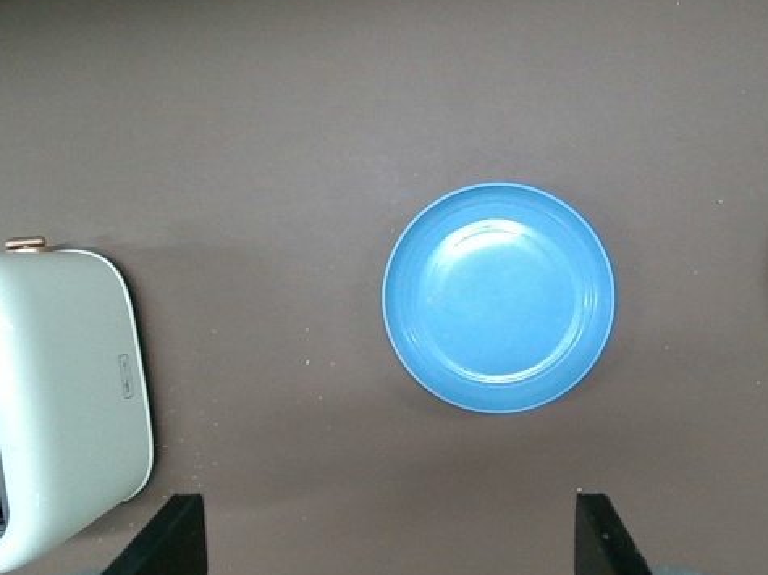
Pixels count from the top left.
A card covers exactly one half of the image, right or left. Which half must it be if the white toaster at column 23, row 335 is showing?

right

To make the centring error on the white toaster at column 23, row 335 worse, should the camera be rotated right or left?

right

